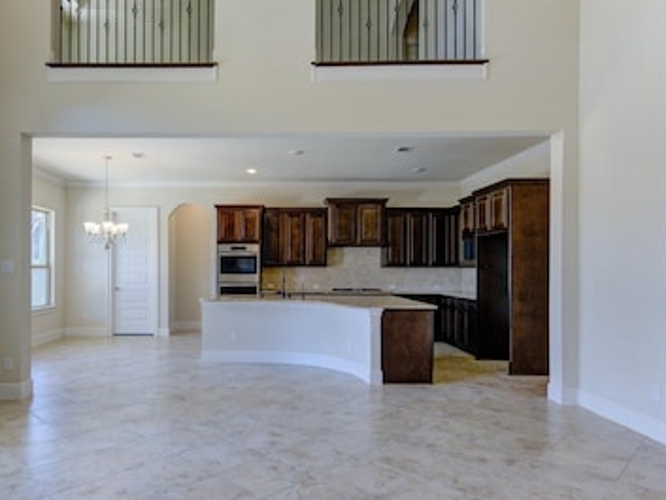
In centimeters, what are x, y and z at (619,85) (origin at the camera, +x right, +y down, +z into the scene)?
(218, -128, 425)

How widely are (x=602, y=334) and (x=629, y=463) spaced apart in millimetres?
1278

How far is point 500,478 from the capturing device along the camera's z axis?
2.98 metres

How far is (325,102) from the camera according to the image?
4.42 metres

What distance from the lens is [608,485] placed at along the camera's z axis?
2.99 m

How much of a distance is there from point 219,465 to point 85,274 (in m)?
6.42

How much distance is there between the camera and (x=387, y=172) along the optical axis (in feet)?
25.7

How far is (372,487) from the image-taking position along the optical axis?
2.71 m

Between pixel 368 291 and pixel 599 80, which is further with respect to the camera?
pixel 368 291

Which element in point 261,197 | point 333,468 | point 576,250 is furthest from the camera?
point 261,197

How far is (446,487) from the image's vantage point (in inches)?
110

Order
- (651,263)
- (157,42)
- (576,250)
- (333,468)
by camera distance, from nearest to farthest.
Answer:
(333,468) < (651,263) < (576,250) < (157,42)

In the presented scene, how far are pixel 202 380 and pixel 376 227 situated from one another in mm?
4310

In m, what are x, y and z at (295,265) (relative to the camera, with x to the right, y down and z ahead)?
(-0.72, 0.27, 8.34)

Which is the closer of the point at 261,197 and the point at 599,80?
the point at 599,80

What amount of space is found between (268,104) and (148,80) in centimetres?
112

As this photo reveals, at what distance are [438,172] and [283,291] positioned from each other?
10.4 feet

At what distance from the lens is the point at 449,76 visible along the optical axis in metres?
4.57

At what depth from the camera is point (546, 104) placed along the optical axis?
468cm

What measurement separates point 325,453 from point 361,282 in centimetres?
558

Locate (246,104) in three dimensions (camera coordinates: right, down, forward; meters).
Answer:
(-0.82, -1.31, 4.33)

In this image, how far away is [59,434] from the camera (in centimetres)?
317
